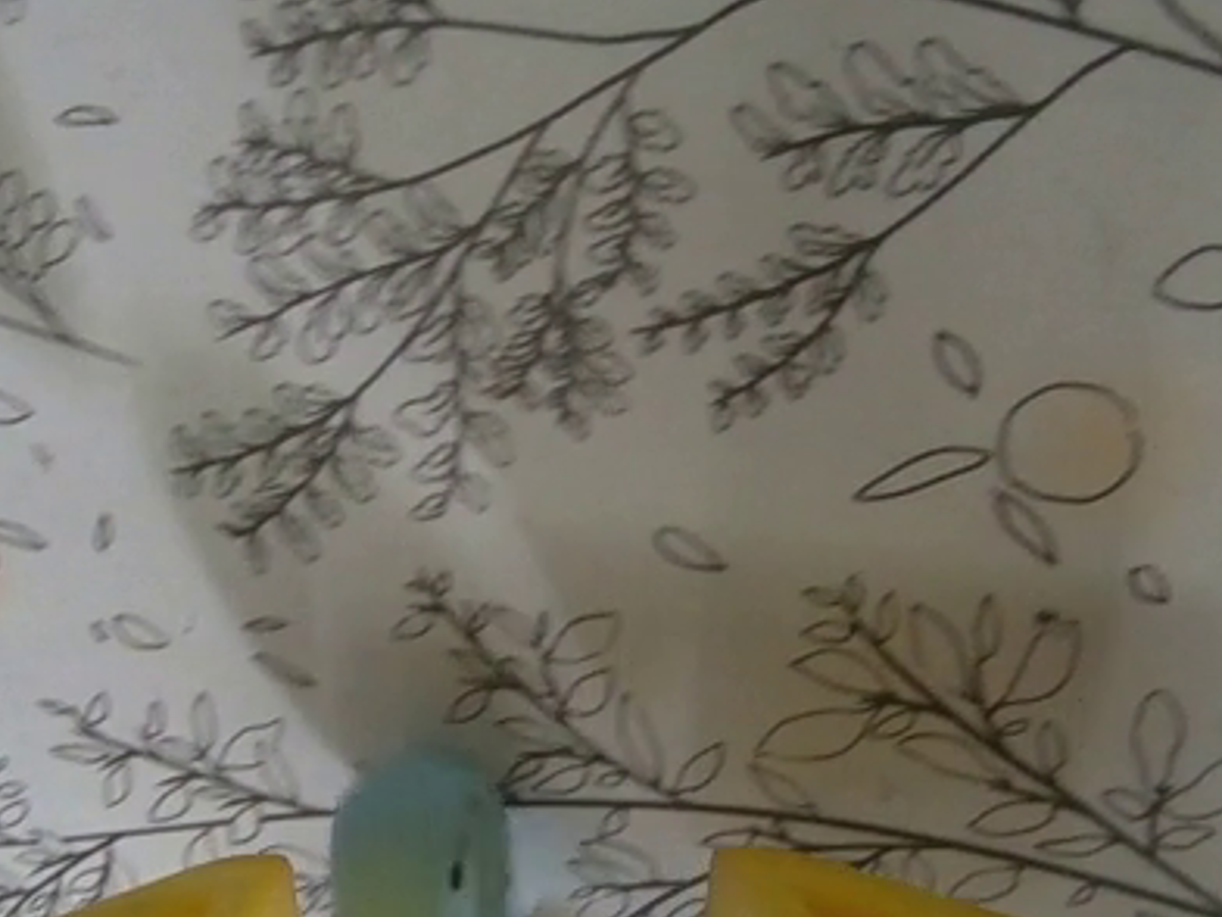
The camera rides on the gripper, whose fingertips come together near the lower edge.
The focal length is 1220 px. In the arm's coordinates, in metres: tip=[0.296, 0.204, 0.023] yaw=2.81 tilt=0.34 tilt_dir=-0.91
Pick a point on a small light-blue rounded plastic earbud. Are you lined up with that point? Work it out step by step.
Small light-blue rounded plastic earbud: pixel (422, 831)
Where the gripper would land: (539, 835)
Gap right in the picture: about -0.008 m
Gap up in the picture: about 0.002 m
Picture right, in the arm's axes = (cos(yaw), sin(yaw)) = (cos(2.81), sin(2.81)) = (-0.946, 0.326)
Picture up, in the arm's axes = (-sin(yaw), cos(yaw)) = (-0.326, -0.946)
Move = gap right * picture right + gap up * picture up = -0.008 * (-0.946, 0.326) + 0.002 * (-0.326, -0.946) = (0.007, -0.005) m
Target = tip + move = (0.296, 0.204) + (0.007, -0.005) = (0.303, 0.199) m
Length of the move = sqrt(0.007^2 + (-0.005)^2) = 0.009 m
Lined up (within 0.02 m)? 0.009 < 0.02, so yes
